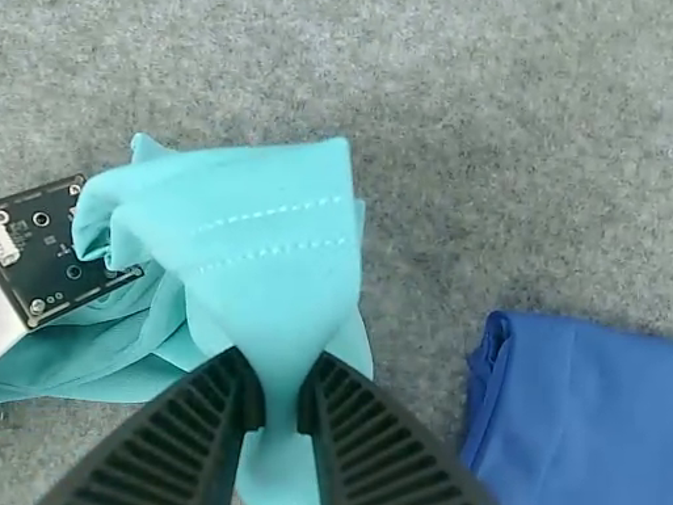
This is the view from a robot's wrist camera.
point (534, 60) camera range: 32.5 centimeters
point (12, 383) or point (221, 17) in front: Point (12, 383)
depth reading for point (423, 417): 30.8 centimeters
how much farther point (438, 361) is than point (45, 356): 5.2 centimeters
